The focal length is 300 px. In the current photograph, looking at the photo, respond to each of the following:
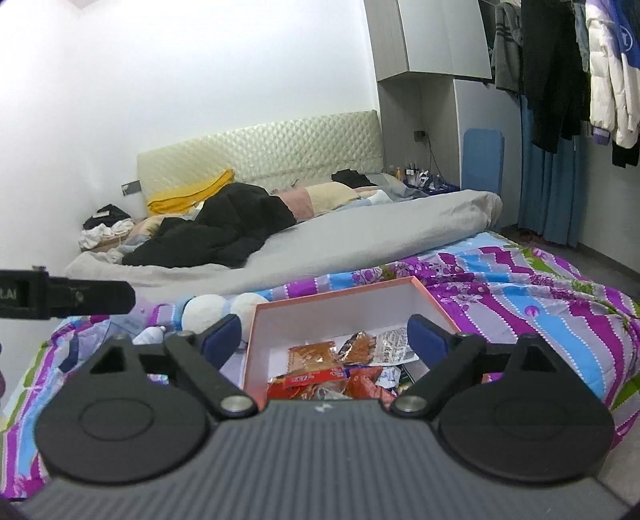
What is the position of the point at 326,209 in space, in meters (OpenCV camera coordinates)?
(0.012, -0.187, 1.377)

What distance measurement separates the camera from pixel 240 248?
3.211ft

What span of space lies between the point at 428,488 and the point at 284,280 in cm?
78.9

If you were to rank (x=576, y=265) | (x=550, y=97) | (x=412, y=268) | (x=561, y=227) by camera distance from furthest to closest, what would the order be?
1. (x=561, y=227)
2. (x=576, y=265)
3. (x=550, y=97)
4. (x=412, y=268)

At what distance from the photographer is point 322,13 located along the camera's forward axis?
1767 mm

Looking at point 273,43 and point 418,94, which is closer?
point 273,43

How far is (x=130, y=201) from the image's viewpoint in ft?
6.324

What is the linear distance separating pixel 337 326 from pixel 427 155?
198.8 centimetres

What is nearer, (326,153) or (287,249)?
(287,249)

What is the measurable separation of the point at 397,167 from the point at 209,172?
1.418 metres

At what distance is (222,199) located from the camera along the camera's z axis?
1103mm

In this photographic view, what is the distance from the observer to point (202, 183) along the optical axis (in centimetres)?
187.7

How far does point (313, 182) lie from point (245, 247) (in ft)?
3.645

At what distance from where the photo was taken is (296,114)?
1.999 meters

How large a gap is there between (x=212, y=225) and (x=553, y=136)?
1.672 meters

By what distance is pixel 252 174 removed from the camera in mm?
1988

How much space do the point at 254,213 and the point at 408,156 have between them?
5.244 feet

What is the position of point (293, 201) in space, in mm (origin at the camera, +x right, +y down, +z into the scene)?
(-140, -221, 1348)

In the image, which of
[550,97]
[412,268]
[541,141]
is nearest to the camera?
[412,268]

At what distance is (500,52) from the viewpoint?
1.118 meters

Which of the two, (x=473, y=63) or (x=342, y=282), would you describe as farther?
(x=473, y=63)

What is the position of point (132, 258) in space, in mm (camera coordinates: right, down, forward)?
(-701, 35, 929)

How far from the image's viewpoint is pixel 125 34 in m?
1.466
